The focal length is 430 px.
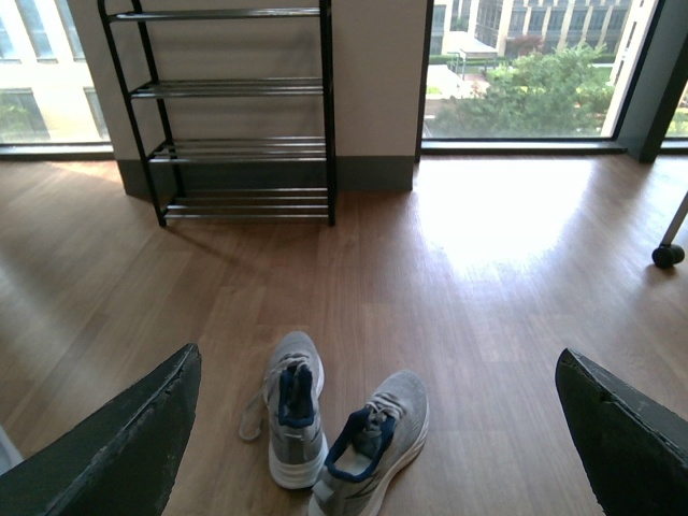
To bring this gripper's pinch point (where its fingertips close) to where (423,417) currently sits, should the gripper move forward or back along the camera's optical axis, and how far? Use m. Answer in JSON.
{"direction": "forward", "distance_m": 0.518}

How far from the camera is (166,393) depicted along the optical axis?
0.081 meters

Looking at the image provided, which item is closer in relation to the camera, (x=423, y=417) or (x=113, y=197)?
(x=423, y=417)

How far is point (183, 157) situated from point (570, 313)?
1.152m

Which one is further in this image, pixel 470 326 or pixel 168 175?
pixel 168 175

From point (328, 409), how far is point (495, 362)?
314mm

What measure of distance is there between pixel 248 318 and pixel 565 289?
69.9 centimetres

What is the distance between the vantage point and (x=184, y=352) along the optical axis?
0.305 ft

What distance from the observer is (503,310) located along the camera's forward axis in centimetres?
89.7

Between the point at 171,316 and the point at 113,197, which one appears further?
the point at 113,197

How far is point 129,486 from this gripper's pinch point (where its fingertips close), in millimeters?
55

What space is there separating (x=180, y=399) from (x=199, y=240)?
1141mm

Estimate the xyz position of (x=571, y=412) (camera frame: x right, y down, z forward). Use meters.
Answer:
(0.051, 0.033, 0.095)

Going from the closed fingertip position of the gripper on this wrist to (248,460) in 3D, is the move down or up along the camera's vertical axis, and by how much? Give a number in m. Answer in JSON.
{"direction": "down", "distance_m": 0.271}

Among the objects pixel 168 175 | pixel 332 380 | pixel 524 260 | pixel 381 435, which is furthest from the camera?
pixel 168 175

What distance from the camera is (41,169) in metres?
1.658

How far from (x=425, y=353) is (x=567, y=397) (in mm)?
718

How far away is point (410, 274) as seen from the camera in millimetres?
1011

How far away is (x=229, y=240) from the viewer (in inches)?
45.82

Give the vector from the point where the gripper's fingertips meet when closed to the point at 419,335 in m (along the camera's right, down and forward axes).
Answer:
(0.139, 0.119, 0.733)

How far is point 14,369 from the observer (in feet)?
2.544

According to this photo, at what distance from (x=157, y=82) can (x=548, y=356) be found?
1.198 metres

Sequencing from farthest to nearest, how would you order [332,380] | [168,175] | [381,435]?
[168,175], [332,380], [381,435]

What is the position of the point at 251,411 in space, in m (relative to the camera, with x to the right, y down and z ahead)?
(-0.151, 0.241, 0.693)

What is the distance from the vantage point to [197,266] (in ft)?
3.460

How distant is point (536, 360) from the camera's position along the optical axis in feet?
2.542

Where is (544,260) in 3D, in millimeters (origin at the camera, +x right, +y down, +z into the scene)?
(496, -6, 1056)
